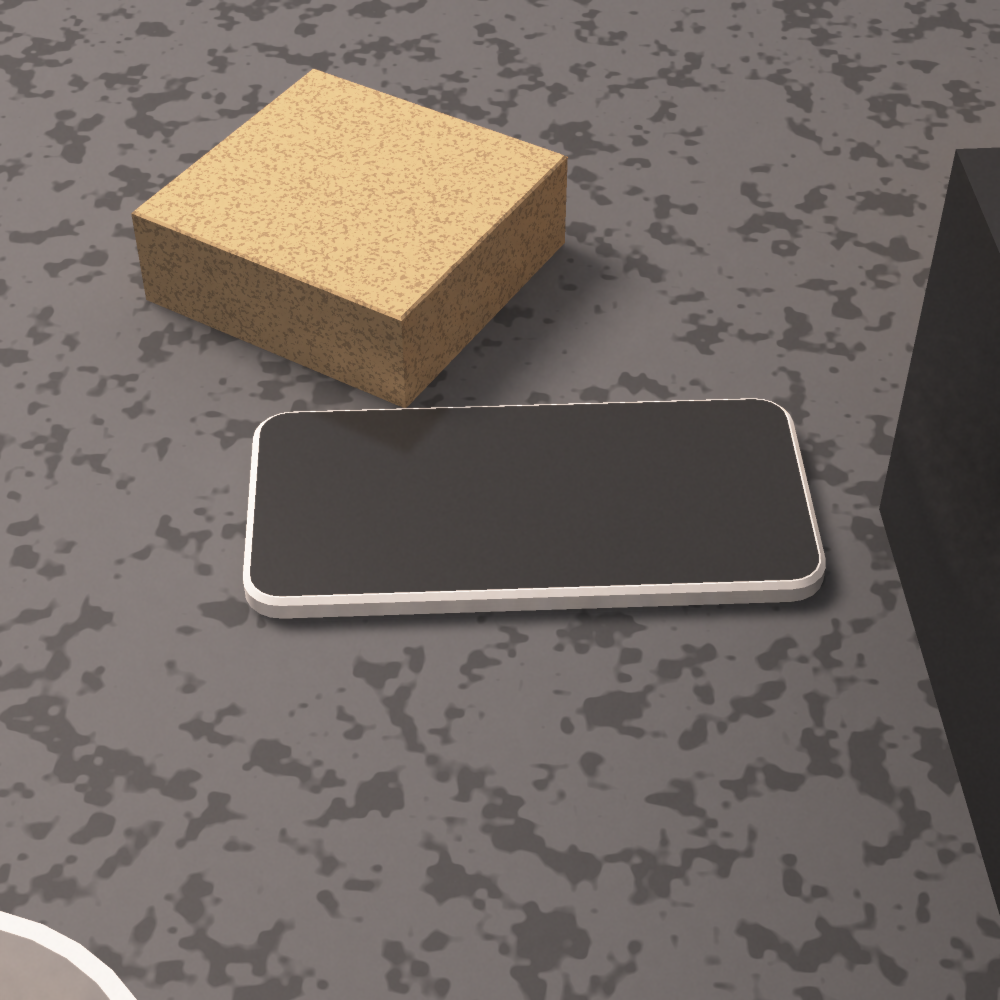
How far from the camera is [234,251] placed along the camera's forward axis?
0.54m

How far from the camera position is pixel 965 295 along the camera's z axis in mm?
423

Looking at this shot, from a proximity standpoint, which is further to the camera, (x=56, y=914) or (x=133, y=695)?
(x=133, y=695)

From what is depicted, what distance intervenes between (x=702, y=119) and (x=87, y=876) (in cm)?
35.8

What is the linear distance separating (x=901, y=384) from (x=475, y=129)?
157 mm

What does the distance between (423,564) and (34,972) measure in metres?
0.21

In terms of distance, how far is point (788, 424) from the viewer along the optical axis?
523 millimetres

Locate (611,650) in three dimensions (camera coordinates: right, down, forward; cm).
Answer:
(2.9, 3.9, 47.3)

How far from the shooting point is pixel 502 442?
0.52 m

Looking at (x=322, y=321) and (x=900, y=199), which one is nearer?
(x=322, y=321)

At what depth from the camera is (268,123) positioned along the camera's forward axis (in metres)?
0.58

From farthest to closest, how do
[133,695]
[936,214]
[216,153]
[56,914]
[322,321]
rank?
[936,214]
[216,153]
[322,321]
[133,695]
[56,914]

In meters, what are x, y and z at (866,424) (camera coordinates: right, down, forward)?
(0.108, -0.022, 0.535)

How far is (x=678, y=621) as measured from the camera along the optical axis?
0.48m

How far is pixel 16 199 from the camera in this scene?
2.011 ft

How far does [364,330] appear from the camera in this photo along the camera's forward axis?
0.53 m

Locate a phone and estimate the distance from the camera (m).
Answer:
[528, 509], 0.498 m
